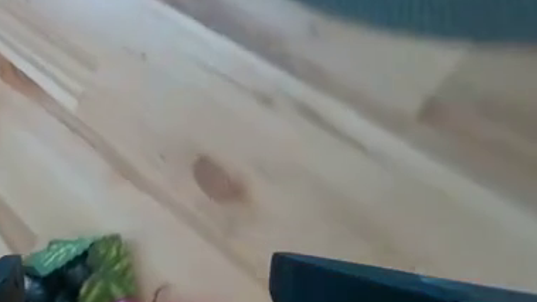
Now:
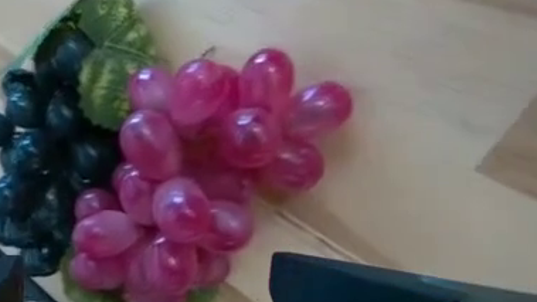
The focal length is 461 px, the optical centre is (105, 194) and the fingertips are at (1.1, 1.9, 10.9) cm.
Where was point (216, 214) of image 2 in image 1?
out of view
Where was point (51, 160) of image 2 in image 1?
out of view
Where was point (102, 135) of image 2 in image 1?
out of view
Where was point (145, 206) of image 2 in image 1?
out of view
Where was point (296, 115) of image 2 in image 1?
out of view
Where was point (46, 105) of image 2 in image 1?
[54, 297]
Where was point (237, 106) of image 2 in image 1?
out of view
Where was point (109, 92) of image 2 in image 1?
[96, 300]
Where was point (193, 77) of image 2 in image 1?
out of view
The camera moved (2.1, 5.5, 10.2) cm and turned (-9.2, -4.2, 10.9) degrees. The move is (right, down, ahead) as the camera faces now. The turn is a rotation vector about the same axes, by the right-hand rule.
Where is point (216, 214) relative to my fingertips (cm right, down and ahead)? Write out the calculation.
Same point in image 1: out of view, so can't triangulate
Depth by eye ~ 14.2 cm
Right of the camera = (x - centre x) * depth / focal length = (216 - 105) * 14.2 / 461 = 3.4 cm
Down from the camera = (y - centre y) * depth / focal length = (214 - 194) * 14.2 / 461 = 0.6 cm
Offset = (right, down, depth) - fingertips = (3.4, 0.6, 14.2) - (1.1, 1.9, 10.9) = (2.3, -1.3, 3.3) cm
Would the fingertips close on that exact spot? no
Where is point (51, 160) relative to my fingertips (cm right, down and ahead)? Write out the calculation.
Same point in image 1: out of view, so can't triangulate
Depth by eye ~ 18.4 cm
Right of the camera = (x - centre x) * depth / focal length = (51 - 105) * 18.4 / 461 = -2.2 cm
Down from the camera = (y - centre y) * depth / focal length = (160 - 194) * 18.4 / 461 = -1.4 cm
Offset = (right, down, depth) - fingertips = (-2.2, -1.4, 18.4) - (1.1, 1.9, 10.9) = (-3.3, -3.3, 7.5) cm
Would the fingertips close on that exact spot? no
